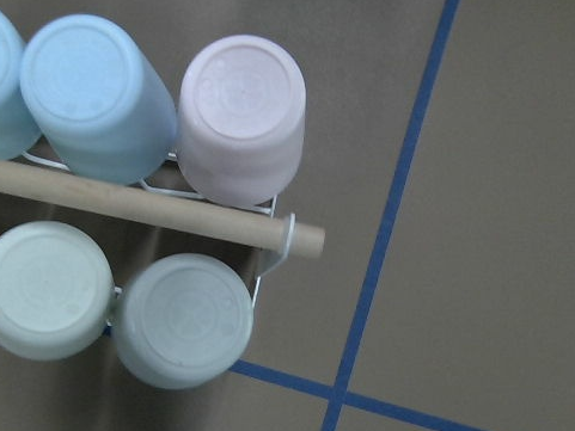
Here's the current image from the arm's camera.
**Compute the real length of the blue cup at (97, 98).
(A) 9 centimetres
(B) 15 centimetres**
A

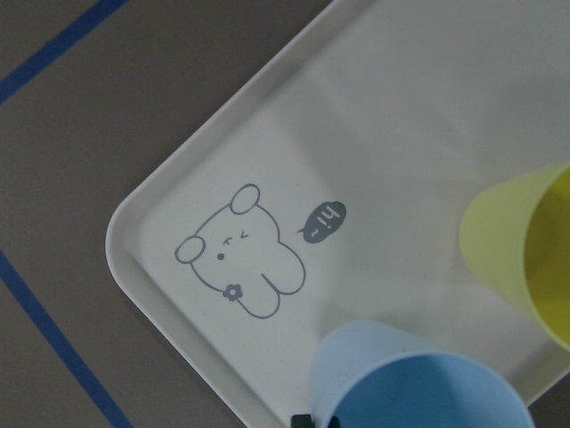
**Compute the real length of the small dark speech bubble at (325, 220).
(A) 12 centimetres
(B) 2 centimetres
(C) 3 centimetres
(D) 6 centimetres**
C

